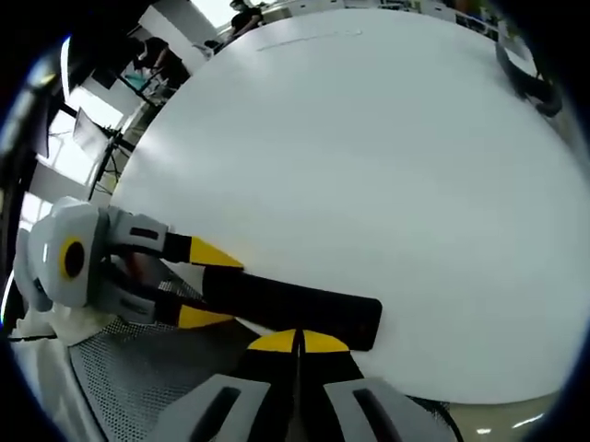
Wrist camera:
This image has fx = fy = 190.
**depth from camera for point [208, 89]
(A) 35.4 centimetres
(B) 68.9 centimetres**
(A)

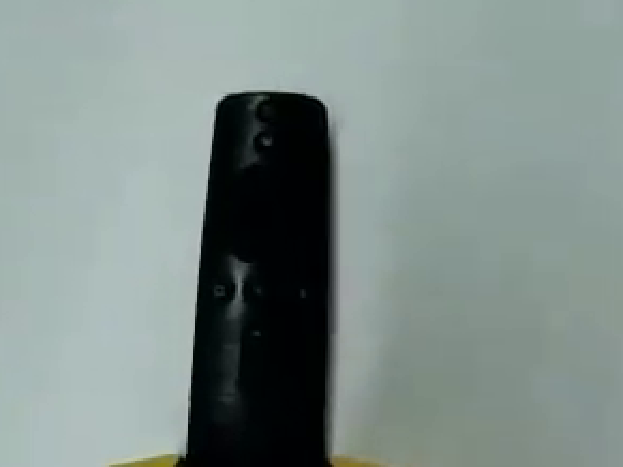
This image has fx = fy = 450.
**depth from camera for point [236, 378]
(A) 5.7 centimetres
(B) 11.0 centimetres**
(B)

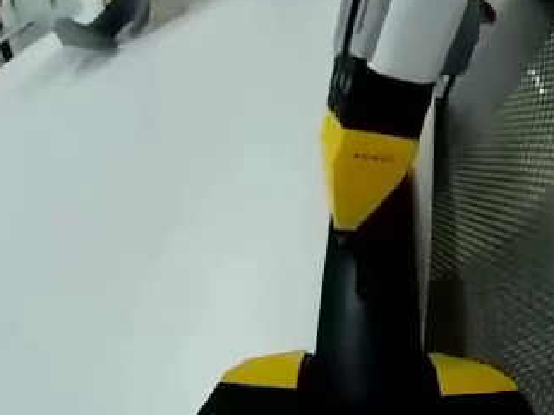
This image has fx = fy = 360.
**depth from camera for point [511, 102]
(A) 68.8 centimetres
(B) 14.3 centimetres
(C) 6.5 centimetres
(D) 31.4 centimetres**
(B)

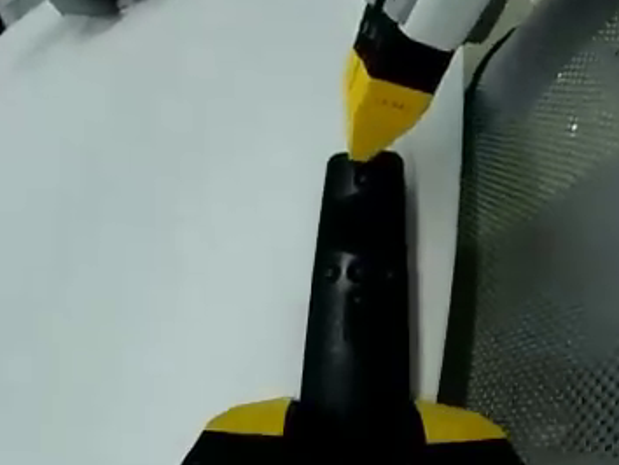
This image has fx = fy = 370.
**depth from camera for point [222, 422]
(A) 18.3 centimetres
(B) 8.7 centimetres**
(B)

